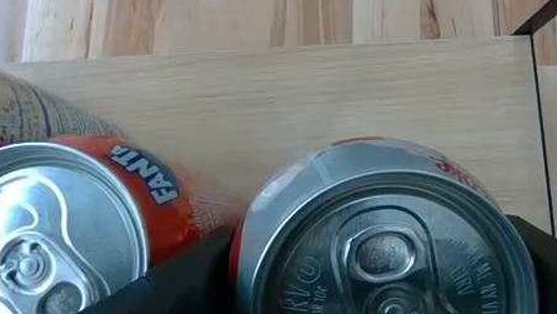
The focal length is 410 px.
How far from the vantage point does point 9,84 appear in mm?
131

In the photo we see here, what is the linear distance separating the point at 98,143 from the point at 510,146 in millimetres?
193

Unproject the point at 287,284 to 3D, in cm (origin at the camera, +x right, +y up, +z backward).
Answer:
(0.2, -2.4, -7.6)

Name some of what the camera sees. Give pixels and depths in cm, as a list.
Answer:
- pale wooden shelf (309, 108): 21.5 cm

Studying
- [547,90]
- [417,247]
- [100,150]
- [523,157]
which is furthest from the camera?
[547,90]

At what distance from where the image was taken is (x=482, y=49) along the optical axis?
0.213 metres

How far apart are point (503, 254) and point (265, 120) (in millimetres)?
157

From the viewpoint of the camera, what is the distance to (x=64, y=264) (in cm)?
8.7

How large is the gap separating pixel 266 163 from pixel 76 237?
130 mm

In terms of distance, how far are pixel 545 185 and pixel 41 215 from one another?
0.217 m

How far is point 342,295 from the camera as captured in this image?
2.95 inches

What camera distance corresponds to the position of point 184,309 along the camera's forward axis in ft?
0.204

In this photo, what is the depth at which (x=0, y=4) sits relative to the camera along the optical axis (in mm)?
290

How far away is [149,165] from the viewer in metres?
0.103

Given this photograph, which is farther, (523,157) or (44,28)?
(44,28)

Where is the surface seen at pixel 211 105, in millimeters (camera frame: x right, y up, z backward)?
(-35, 27, -220)

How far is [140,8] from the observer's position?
0.925ft

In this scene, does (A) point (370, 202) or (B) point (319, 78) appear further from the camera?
(B) point (319, 78)
